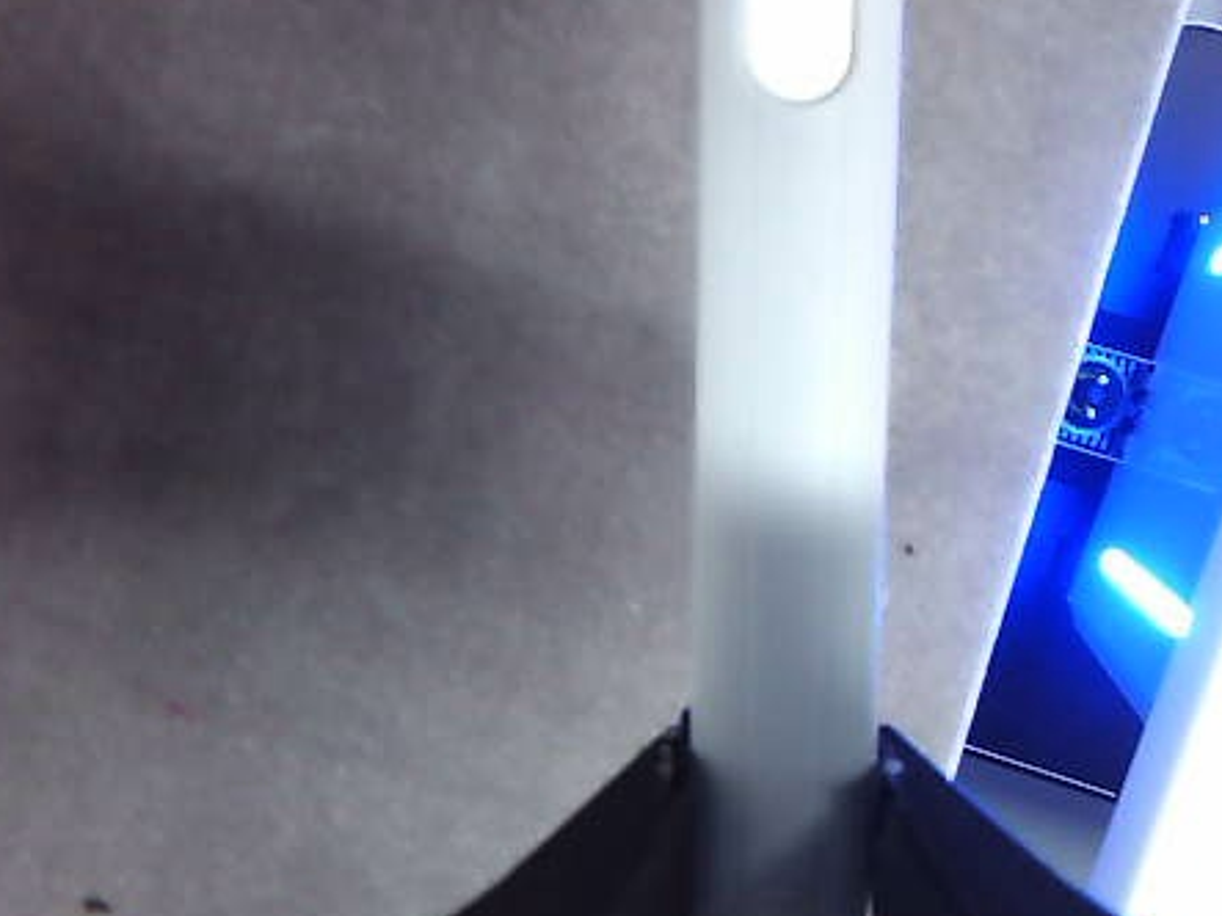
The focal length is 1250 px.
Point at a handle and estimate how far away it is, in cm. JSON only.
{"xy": [787, 406], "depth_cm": 10.8}
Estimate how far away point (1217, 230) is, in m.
0.858
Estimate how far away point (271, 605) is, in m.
0.238
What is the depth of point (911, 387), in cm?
23.6
